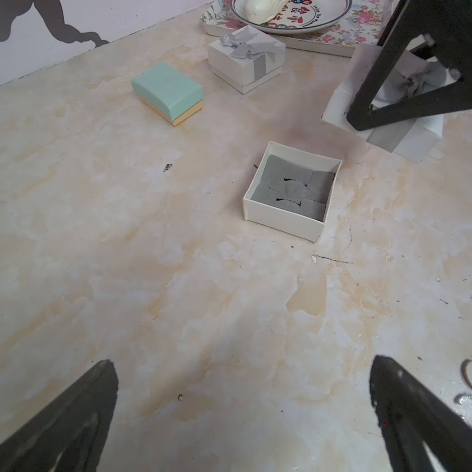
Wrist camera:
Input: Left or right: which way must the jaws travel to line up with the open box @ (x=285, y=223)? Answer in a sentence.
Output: The side of the gripper that the open box @ (x=285, y=223) is on is the right.
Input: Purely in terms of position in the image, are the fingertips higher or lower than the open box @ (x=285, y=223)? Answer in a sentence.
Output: In the image, the fingertips appear lower than the open box @ (x=285, y=223).
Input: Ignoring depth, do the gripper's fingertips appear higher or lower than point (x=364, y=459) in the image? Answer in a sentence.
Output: In the image, the gripper's fingertips appear higher than point (x=364, y=459).
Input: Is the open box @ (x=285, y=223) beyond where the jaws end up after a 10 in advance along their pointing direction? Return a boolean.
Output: False
